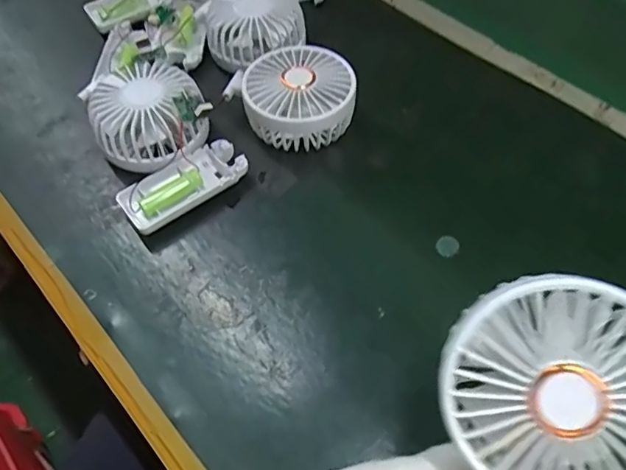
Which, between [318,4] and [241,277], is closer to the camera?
[241,277]

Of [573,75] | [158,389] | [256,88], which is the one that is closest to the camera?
[158,389]

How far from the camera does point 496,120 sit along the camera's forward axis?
1.412ft

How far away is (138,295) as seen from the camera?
0.351 meters

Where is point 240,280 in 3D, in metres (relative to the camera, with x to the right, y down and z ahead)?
(-0.050, 0.031, 0.356)

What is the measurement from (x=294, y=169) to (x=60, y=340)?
2.703 ft

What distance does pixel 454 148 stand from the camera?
0.421 meters

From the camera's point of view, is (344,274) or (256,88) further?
(256,88)

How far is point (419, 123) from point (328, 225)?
0.125m

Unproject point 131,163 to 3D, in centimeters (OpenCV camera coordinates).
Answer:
(-13.8, -5.4, 39.4)

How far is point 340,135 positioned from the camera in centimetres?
42.0

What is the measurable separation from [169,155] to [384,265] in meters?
0.183

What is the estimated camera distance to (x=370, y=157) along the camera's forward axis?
0.410 m

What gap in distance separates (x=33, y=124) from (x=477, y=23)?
522 millimetres

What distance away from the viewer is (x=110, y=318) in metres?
0.342

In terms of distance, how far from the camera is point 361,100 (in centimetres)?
43.1

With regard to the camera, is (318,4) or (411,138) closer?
(411,138)

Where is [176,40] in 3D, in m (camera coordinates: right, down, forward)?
(-0.126, -0.179, 0.480)

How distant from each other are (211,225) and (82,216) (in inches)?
3.82

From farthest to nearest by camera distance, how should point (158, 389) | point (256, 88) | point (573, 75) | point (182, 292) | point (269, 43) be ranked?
point (573, 75) → point (269, 43) → point (256, 88) → point (182, 292) → point (158, 389)

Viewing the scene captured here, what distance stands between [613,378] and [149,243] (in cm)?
30.5

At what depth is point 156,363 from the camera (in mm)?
326

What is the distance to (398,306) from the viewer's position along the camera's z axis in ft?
1.132
